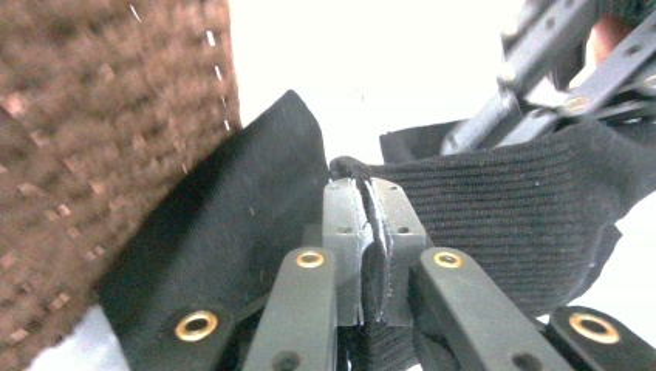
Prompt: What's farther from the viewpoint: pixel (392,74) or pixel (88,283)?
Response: pixel (392,74)

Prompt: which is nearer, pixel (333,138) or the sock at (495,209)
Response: sock at (495,209)

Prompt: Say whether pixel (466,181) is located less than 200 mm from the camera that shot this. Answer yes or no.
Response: yes

